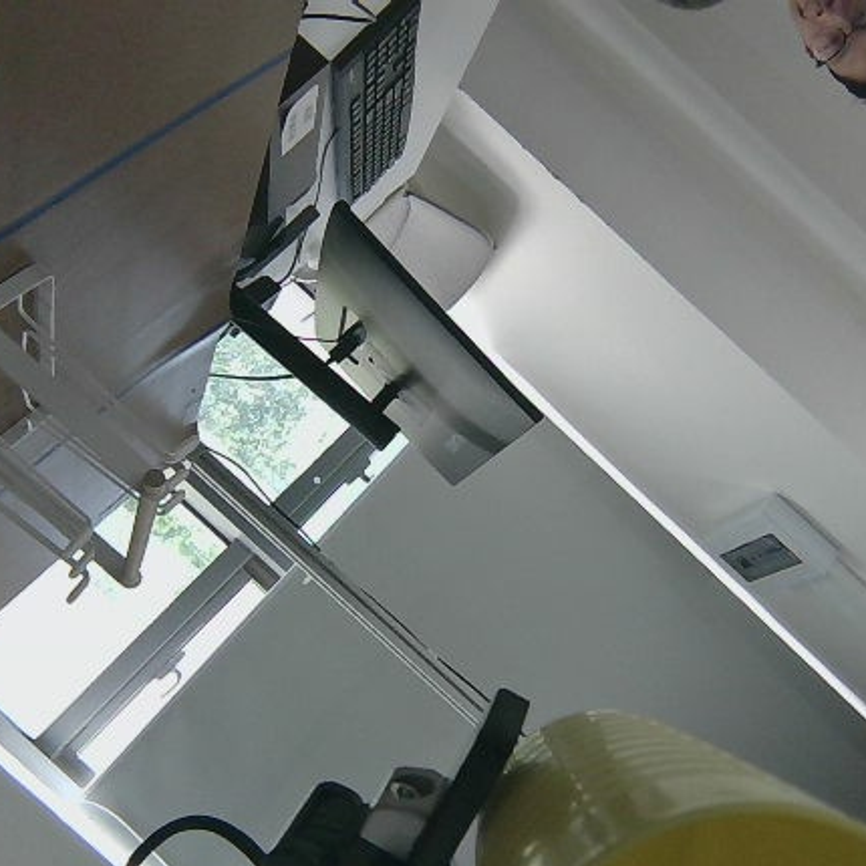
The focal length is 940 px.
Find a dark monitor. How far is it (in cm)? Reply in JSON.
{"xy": [403, 351], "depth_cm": 111.4}
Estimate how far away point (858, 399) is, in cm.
230.0
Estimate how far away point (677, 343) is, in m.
2.391
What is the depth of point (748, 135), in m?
2.285
